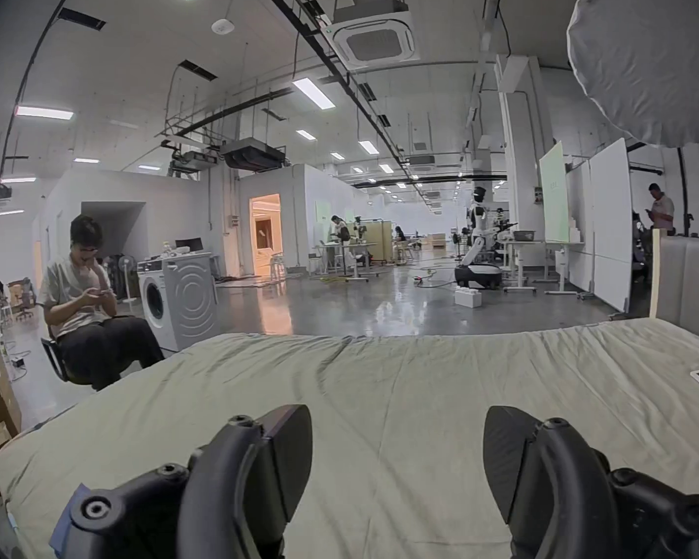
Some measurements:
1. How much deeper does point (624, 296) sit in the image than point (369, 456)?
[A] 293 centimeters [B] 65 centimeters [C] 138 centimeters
C
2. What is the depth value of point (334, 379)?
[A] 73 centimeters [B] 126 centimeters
A
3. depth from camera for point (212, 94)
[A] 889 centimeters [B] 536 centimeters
B
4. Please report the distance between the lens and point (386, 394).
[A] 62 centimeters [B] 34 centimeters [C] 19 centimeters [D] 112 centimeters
A
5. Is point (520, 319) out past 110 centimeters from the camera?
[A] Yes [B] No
A
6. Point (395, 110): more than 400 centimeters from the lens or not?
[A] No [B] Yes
B
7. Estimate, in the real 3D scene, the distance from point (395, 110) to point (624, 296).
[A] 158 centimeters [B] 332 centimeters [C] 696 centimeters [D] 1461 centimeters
C
